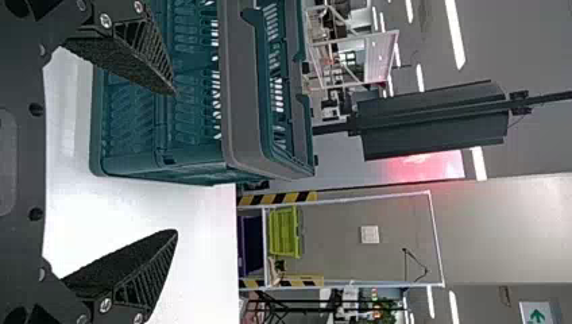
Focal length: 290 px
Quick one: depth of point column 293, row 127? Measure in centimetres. 62.8 cm
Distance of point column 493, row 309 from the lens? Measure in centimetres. 301.0 cm
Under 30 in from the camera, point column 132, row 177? yes
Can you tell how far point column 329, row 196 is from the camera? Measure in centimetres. 228.7 cm
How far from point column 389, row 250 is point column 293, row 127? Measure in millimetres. 1792 mm
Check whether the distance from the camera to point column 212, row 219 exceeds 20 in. yes
